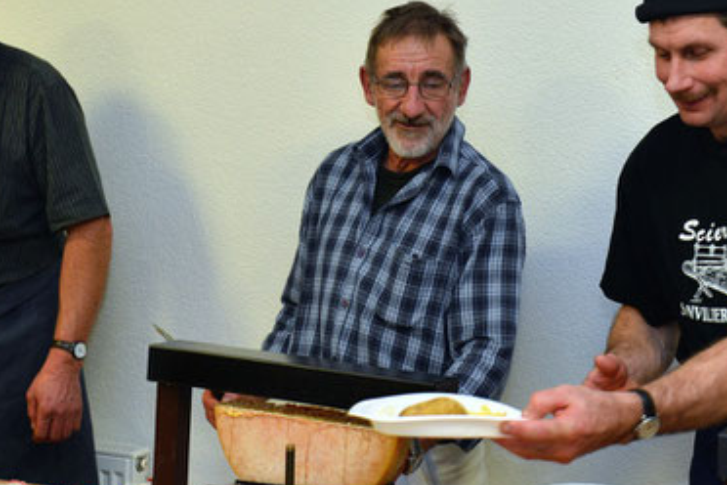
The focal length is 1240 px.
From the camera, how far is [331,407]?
1871 millimetres

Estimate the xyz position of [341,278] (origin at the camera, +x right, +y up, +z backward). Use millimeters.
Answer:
(-52, -84, -2869)

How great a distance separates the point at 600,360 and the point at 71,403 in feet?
5.38

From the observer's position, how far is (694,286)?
231cm

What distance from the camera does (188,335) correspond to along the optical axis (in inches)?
144

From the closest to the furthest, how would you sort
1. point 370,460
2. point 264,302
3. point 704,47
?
point 370,460 < point 704,47 < point 264,302

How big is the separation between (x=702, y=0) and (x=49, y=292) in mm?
1941

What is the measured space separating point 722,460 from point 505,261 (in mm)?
1236

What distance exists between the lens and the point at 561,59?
10.3ft

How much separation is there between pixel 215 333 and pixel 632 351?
1505 millimetres

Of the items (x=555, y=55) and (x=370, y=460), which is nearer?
(x=370, y=460)

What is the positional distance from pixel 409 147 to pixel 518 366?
0.77m

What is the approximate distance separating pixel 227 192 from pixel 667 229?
1.57m

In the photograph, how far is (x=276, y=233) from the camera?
354 cm

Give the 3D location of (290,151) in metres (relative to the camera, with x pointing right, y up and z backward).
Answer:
(-0.21, 0.26, -3.50)

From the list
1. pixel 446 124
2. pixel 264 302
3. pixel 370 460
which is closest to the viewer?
pixel 370 460

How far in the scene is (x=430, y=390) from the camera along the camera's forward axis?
1.80 metres

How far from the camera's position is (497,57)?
3.20m

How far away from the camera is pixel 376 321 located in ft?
9.18

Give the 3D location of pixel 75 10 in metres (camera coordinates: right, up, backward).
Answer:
(-0.87, 0.70, -3.74)

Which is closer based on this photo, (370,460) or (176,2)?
(370,460)

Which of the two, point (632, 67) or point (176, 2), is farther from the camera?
point (176, 2)

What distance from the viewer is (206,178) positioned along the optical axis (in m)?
3.62
